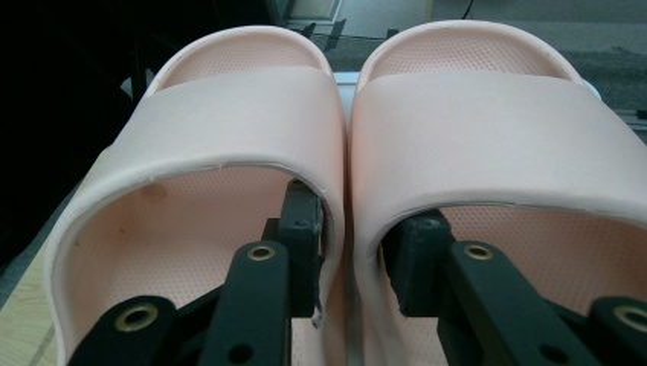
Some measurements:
The real-world distance between the spot at pixel [95, 64] and the spot at pixel [337, 38] is approximately 39.3 in.
From the lens, the spot at pixel [337, 38] is about 61.6 in away.
The scene depth at the spot at pixel [426, 285] is 2.9 in.
From the look of it, the spot at pixel [95, 64] is 40.9 in from the camera.
Of the spot at pixel [438, 252] and the spot at pixel [562, 28], the one nearer the lens is the spot at pixel [438, 252].
